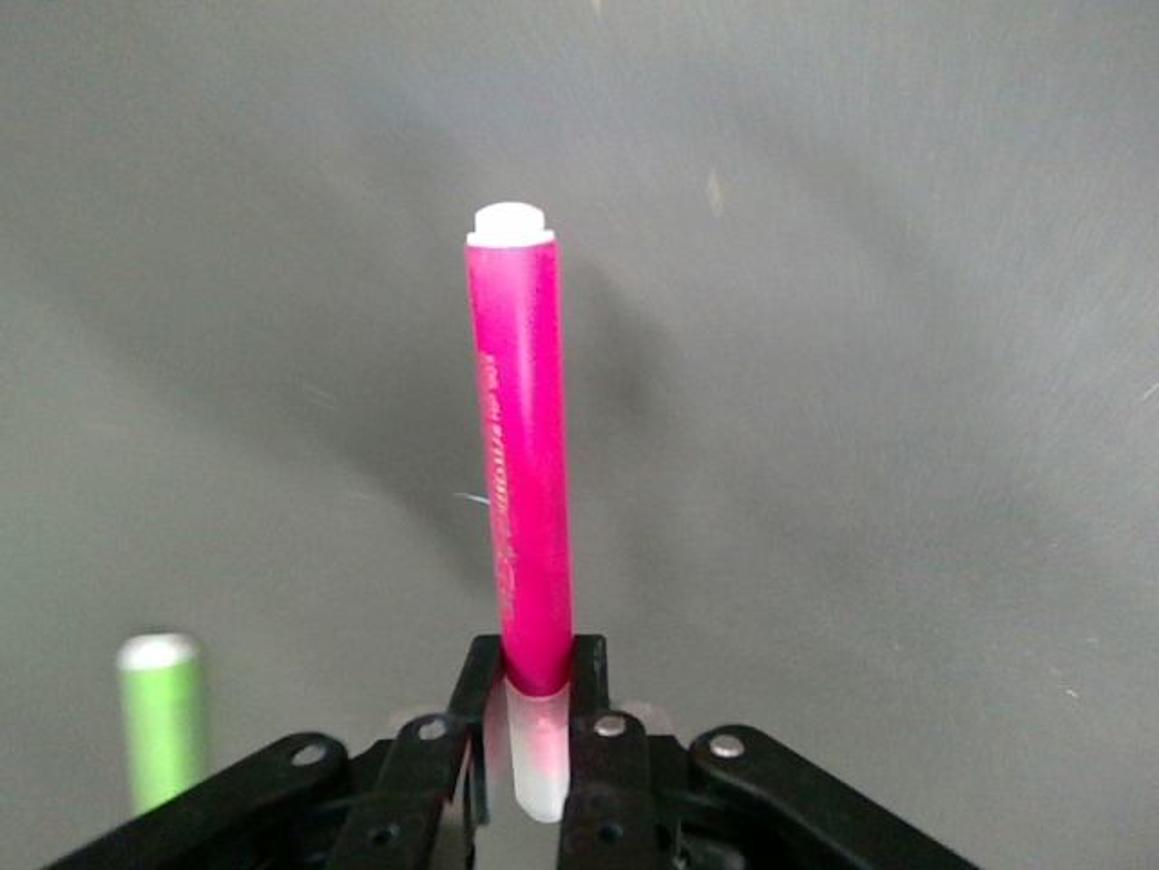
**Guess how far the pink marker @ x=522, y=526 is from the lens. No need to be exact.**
Approximately 13 cm.

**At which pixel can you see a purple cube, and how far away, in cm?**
This photo doesn't show any purple cube.

